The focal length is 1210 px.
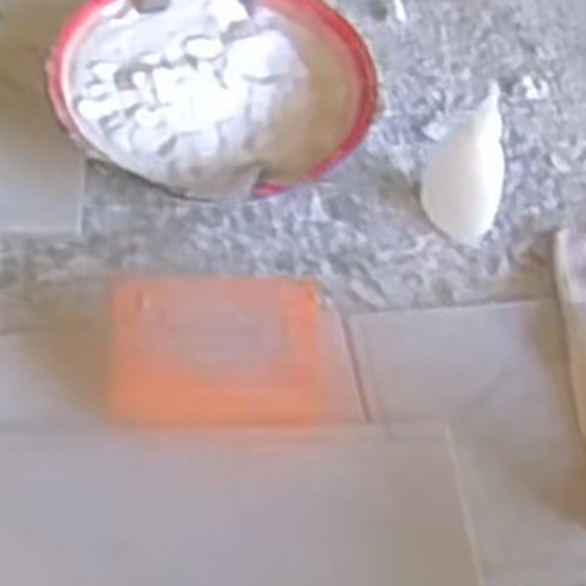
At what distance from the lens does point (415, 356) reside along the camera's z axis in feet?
1.918

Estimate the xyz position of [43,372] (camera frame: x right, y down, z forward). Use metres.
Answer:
(-0.112, 0.036, 0.542)

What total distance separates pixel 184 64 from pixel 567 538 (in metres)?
0.293

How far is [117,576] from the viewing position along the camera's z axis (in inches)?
19.04

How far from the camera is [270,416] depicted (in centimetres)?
52.4

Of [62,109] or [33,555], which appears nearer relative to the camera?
[33,555]

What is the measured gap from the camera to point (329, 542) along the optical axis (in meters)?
0.499

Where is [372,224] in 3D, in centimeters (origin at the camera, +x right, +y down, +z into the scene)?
(4.0, -3.6, 63.1)

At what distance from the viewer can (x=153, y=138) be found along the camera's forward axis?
0.597m

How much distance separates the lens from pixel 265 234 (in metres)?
0.618

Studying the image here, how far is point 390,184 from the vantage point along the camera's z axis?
2.122 feet

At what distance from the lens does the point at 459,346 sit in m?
0.590

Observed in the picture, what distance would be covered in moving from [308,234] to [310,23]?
11.9 cm

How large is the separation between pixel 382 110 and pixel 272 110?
8.1 cm

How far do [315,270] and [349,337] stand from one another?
0.043 m

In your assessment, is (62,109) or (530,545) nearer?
(530,545)

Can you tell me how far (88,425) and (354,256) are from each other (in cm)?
17.1

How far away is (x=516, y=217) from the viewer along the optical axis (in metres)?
0.644

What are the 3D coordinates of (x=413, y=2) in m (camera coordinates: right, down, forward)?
(0.073, -0.176, 0.728)

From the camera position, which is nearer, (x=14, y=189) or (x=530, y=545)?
(x=530, y=545)
